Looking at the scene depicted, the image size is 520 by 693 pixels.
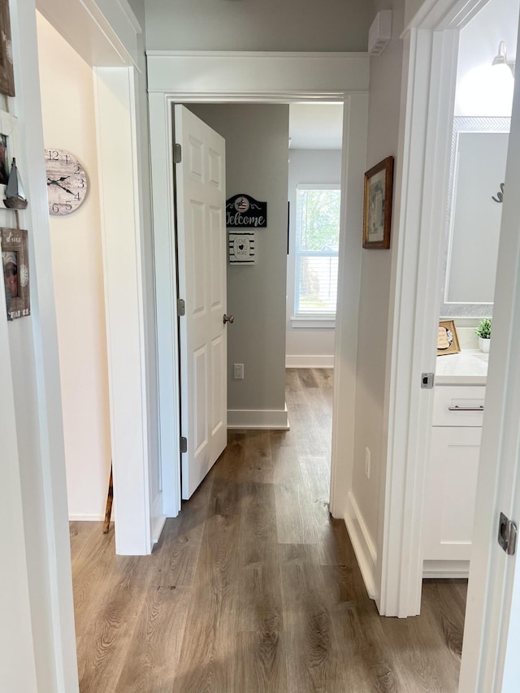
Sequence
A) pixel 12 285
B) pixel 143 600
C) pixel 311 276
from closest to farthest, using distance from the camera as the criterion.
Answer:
pixel 12 285 → pixel 143 600 → pixel 311 276

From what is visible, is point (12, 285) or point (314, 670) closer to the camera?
point (12, 285)

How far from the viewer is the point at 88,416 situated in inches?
94.0

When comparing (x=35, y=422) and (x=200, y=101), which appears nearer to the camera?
(x=35, y=422)

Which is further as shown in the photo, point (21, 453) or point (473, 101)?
point (473, 101)

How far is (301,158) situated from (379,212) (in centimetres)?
404

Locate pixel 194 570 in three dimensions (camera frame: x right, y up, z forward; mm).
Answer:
(-294, -1007, 2125)

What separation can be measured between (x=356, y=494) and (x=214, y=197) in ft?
6.18

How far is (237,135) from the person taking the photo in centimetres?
345

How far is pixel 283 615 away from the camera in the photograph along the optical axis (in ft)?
6.09

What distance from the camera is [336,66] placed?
218 cm

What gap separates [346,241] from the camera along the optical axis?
7.60 ft

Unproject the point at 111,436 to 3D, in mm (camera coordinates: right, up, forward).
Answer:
(-671, -408, 2141)

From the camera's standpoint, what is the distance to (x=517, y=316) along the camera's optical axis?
2.54 feet

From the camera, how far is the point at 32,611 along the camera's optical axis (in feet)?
3.35

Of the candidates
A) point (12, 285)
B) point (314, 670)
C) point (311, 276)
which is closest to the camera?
point (12, 285)

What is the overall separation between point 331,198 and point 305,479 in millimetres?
3802

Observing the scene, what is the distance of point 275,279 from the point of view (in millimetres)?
3662

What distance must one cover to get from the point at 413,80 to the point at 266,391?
8.55 ft

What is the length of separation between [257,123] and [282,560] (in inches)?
114

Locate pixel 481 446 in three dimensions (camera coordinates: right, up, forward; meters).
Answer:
(0.41, -0.19, 0.88)

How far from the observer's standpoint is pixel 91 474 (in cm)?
244

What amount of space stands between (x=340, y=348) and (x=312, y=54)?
1379 mm
